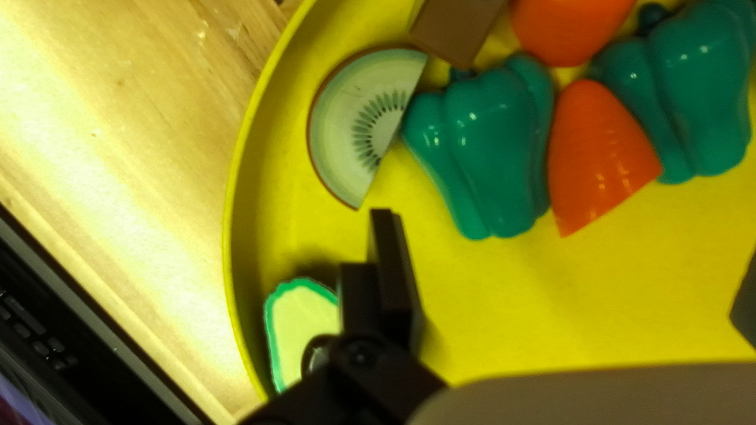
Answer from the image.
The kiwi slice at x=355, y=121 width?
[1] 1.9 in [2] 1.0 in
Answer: [2] 1.0 in
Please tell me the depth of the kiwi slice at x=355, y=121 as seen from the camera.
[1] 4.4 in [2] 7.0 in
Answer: [2] 7.0 in
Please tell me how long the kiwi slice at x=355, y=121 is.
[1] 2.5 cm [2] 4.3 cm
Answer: [2] 4.3 cm
